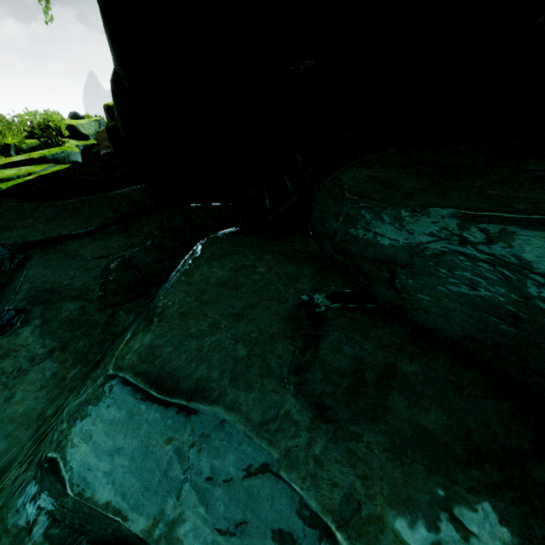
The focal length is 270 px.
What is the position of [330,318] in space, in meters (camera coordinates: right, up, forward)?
(0.45, -0.35, 2.08)

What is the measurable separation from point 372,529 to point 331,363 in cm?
80

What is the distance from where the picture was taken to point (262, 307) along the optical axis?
2.16 meters

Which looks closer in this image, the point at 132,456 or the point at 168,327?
the point at 132,456

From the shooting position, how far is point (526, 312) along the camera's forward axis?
1.39 metres

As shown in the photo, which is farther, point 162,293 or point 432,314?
point 162,293

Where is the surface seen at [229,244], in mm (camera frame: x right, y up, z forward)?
(-498, 321, 3156)

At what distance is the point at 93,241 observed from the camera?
13.7 ft

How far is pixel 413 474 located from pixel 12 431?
247cm

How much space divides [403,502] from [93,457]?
1.57 m

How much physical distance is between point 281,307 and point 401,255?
0.95m

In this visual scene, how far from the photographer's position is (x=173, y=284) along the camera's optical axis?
2.61 m

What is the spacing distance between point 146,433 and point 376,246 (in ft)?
6.21

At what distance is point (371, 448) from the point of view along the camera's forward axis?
48.7 inches

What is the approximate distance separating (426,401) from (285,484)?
32.6 inches

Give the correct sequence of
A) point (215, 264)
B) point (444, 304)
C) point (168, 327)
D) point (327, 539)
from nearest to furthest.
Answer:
point (327, 539) → point (444, 304) → point (168, 327) → point (215, 264)

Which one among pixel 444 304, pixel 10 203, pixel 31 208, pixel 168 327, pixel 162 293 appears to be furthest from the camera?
pixel 10 203

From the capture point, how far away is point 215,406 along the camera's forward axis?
153 cm

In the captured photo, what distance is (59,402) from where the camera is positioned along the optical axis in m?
2.00

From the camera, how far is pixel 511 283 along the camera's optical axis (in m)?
1.41

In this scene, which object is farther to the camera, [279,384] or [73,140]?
[73,140]

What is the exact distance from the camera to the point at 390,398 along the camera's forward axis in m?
1.46

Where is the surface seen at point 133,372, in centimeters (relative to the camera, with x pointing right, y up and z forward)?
(-90, -65, 176)
